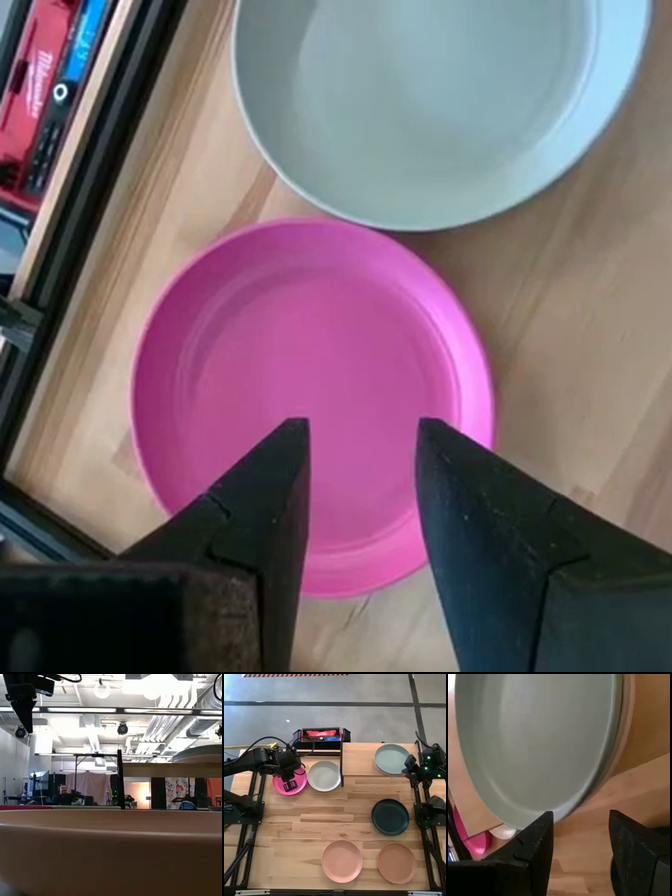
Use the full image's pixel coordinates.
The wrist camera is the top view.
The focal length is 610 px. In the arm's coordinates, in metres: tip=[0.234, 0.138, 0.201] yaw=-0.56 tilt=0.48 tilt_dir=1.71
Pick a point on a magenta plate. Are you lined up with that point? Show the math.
Magenta plate: at (312, 373)
Spot straight below the gripper: (466, 385)
Offset right in the picture ≈ -0.083 m
Offset up in the picture ≈ 0.005 m
Picture right, in the arm's axes = (cos(yaw), sin(yaw)) = (cos(-0.56), sin(-0.56)) = (0.847, -0.531)
Picture up, in the arm's axes = (-sin(yaw), cos(yaw)) = (0.531, 0.847)
Move = offset right · picture right + offset up · picture up = -0.083 · (0.847, -0.531) + 0.005 · (0.531, 0.847) = (-0.068, 0.048) m
New position = tip + move = (0.234, 0.138) + (-0.068, 0.048) = (0.166, 0.186) m
Distance to move = √((-0.068)² + 0.048²) = 0.083 m
Lined up (within 0.02 m)? 0.083 ≥ 0.02, so no
